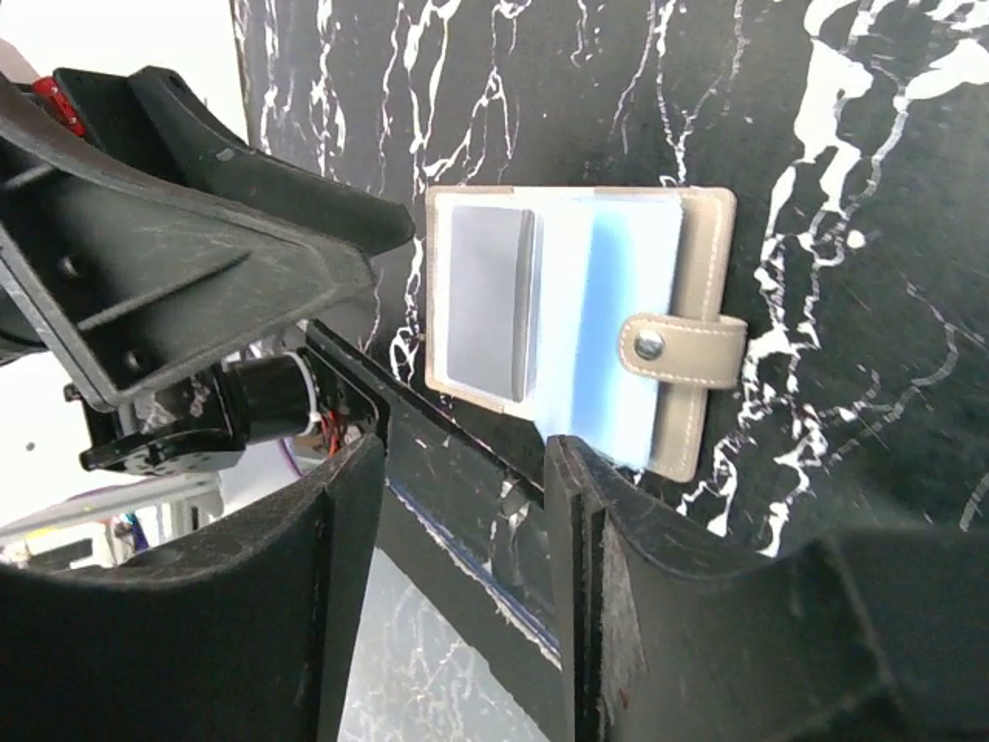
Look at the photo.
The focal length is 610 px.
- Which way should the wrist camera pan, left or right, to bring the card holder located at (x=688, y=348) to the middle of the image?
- right
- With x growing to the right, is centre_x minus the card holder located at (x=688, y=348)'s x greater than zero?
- no
